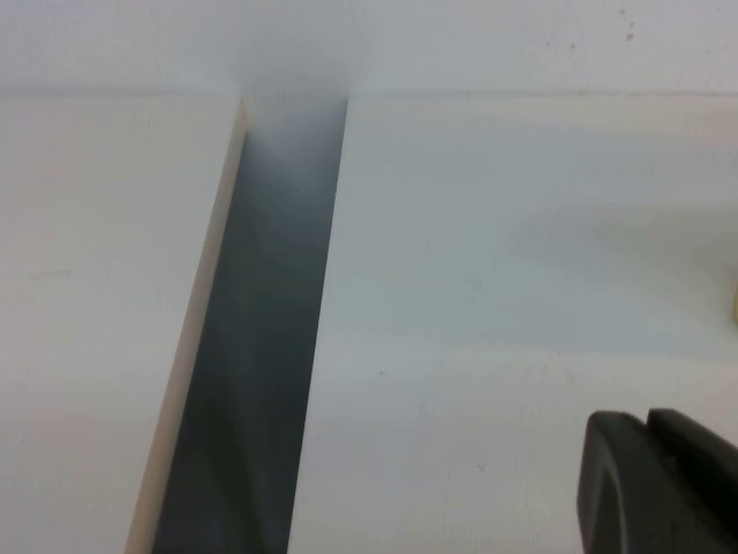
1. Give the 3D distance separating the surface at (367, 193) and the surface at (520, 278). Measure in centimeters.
13 centimetres
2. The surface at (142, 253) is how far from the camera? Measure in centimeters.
45 centimetres
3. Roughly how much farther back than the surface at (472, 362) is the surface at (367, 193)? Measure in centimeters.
13 centimetres
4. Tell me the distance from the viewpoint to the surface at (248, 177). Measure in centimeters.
67 centimetres
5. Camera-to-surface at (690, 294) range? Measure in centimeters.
40 centimetres
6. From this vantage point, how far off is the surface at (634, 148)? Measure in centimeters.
52 centimetres
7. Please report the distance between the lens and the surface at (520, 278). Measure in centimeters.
41 centimetres
